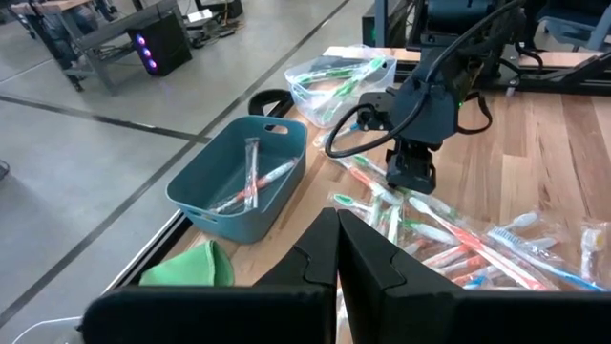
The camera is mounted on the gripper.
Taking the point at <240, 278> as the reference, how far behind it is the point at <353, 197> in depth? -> 71 mm.
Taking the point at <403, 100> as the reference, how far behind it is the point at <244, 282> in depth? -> 81 mm.
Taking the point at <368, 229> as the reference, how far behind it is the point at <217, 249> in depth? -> 326 mm.
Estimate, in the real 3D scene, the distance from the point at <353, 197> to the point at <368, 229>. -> 378 mm.
